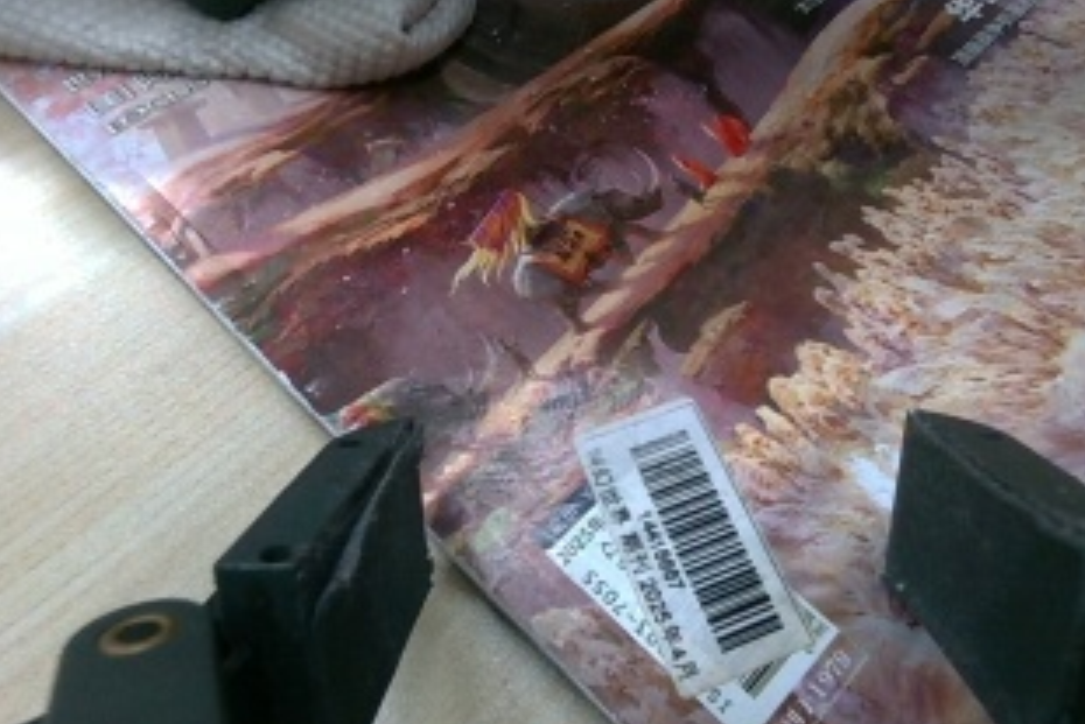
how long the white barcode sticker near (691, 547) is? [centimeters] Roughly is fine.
4
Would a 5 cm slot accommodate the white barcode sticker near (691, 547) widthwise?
yes
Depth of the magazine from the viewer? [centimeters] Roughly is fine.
13
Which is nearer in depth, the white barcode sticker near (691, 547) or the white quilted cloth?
white barcode sticker
